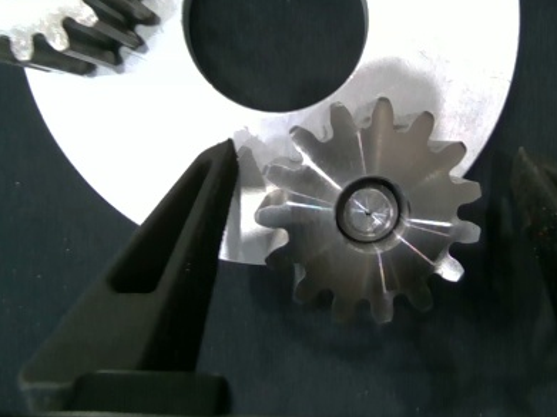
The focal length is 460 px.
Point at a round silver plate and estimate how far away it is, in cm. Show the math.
Position in the image: (134, 121)
Edge pixels: (32, 90), (507, 90)
Span in pixels = 507 - 32 = 475 px
Real span ≈ 13.0 cm
Distance from the camera = focal length * real span / span in pixels = 460 * 13.0 / 475 = 12.6 cm
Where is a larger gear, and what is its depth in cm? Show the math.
Position in the image: (369, 197)
Edge pixels: (258, 210), (456, 210)
Span in pixels = 456 - 258 = 198 px
Real span ≈ 4.6 cm
Distance from the camera = focal length * real span / span in pixels = 460 * 4.6 / 198 = 10.7 cm
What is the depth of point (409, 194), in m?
0.106
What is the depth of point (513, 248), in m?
0.144
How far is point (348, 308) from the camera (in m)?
0.106
